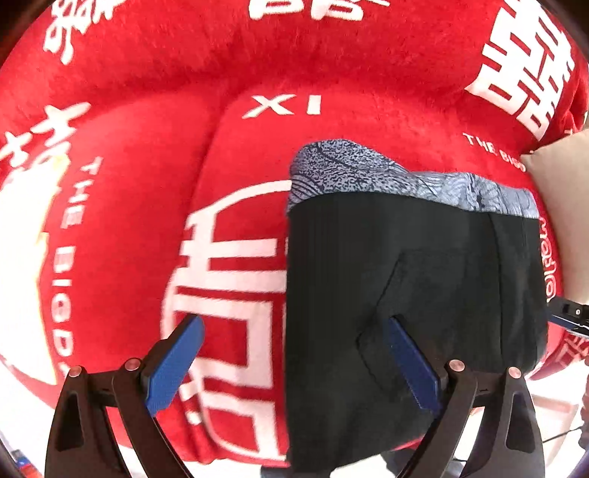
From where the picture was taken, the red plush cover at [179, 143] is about 24.8 cm away.
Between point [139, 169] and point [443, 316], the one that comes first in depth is point [443, 316].
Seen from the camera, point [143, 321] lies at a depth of 17.8 cm.
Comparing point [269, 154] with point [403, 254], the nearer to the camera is point [403, 254].
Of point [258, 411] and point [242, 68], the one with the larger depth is point [242, 68].
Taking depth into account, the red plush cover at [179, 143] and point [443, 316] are 31.8 cm apart.
